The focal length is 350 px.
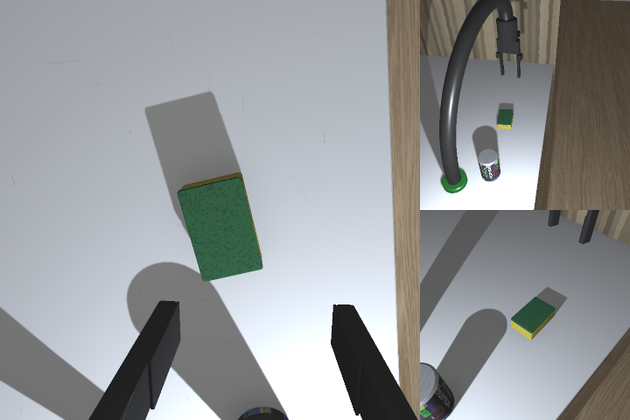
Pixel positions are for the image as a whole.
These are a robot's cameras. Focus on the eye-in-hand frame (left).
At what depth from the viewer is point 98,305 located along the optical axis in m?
0.438

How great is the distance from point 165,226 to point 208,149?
0.328 feet

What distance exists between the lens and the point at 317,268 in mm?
398

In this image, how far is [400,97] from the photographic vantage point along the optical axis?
981mm

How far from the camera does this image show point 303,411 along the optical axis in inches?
17.67

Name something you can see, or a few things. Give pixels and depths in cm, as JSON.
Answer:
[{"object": "sponge", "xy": [221, 226], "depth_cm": 36.1}]

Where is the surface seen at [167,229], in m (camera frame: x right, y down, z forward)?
(-0.047, 0.022, 0.405)

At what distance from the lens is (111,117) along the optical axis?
38.0 cm

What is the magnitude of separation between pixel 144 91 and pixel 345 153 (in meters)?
0.219

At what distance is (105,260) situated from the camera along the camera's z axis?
1.384ft

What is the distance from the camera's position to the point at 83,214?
1.346 ft

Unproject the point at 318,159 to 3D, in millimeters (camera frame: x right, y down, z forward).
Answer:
(117, -54, 367)

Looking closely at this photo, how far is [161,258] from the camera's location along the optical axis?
0.414m
